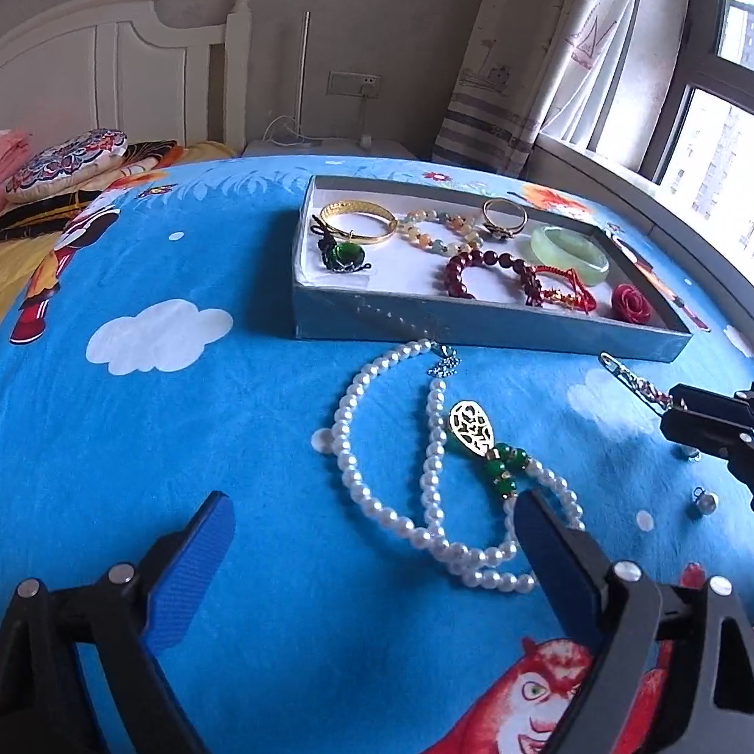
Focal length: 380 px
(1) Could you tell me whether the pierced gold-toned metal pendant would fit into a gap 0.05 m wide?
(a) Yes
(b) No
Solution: (a) Yes
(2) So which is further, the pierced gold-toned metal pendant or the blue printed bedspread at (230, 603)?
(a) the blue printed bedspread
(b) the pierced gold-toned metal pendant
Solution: (b) the pierced gold-toned metal pendant
